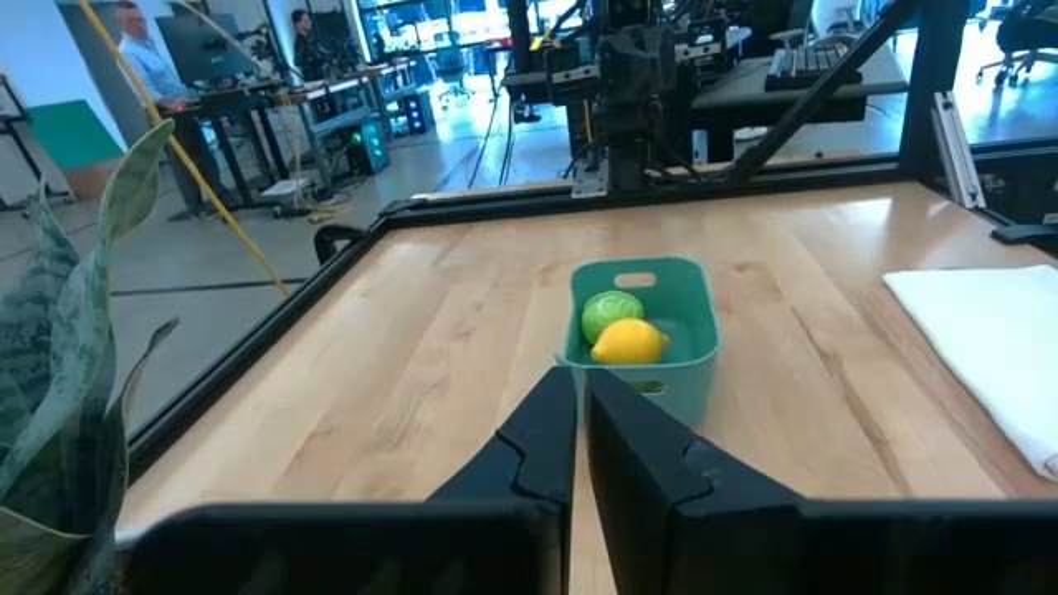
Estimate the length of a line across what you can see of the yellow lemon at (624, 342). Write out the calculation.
Actual span ≈ 5.1 cm
Edge pixels: (597, 342), (668, 342)
Apparent span = 668 − 597 = 71 px
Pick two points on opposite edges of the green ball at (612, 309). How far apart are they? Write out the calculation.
Actual span ≈ 4.7 cm
Edge pixels: (582, 325), (635, 297)
Apparent span = √((635 − 582)² + (325 − 297)²) = 60 px
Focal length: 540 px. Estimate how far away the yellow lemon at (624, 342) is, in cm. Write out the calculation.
Depth = focal length × actual span / apparent span = 540 × 5.1 / 71 = 38.8 cm
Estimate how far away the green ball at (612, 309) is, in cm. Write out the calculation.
Depth = focal length × actual span / apparent span = 540 × 4.7 / 60 = 42.3 cm
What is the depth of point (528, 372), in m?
0.426
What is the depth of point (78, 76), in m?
4.524
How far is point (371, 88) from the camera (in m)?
4.545
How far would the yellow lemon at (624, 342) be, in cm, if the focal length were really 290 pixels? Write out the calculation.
Depth = focal length × actual span / apparent span = 290 × 5.1 / 71 = 20.8 cm
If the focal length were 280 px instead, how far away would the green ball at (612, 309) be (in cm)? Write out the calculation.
Depth = focal length × actual span / apparent span = 280 × 4.7 / 60 = 21.9 cm
